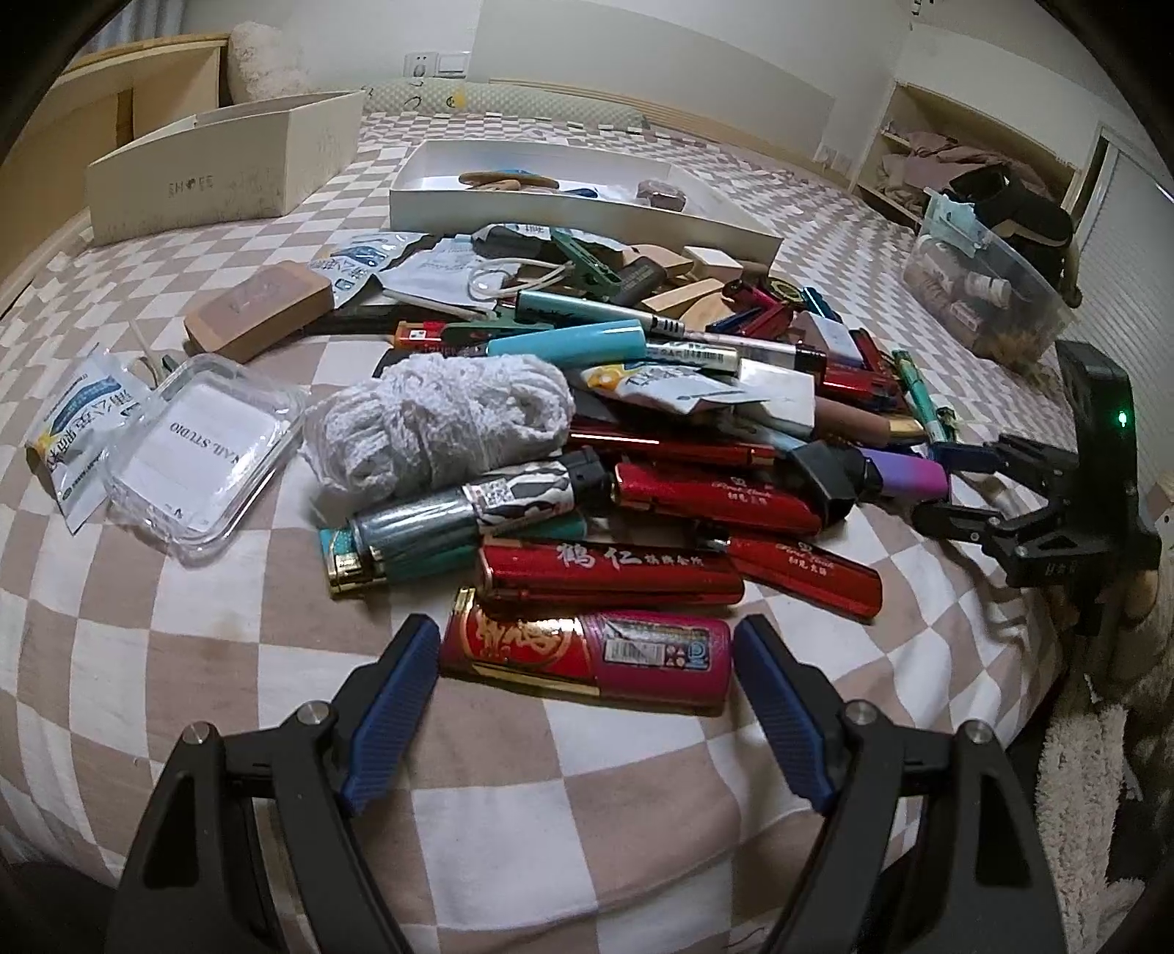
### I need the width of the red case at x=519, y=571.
0.7 in

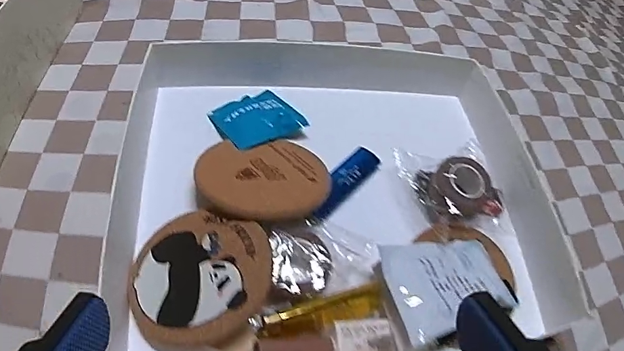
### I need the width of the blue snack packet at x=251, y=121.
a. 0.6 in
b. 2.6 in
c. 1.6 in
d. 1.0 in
b.

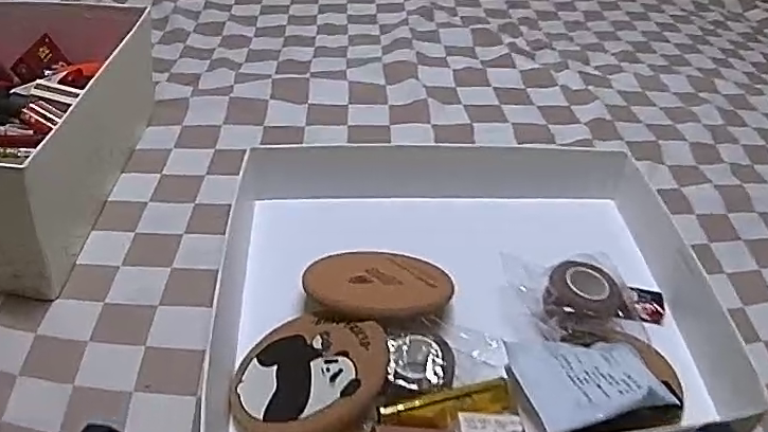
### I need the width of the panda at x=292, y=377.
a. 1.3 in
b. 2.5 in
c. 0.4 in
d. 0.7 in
b.

